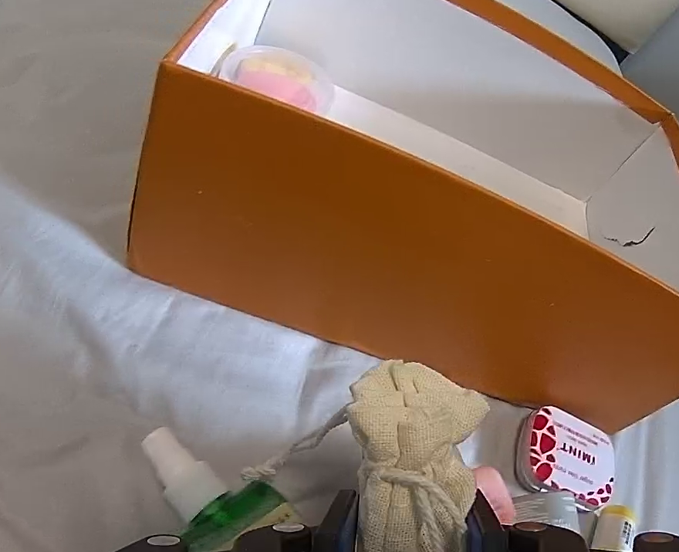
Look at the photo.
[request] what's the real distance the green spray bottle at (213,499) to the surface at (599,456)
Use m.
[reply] 0.208 m
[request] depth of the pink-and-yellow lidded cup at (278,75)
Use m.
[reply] 0.336 m
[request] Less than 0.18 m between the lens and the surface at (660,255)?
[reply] No
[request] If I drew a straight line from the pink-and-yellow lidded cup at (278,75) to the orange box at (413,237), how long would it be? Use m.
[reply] 0.165 m
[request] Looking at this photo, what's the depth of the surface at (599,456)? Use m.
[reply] 0.284 m
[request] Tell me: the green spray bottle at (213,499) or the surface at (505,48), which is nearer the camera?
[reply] The green spray bottle at (213,499)
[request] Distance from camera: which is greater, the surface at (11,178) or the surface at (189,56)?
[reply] The surface at (11,178)
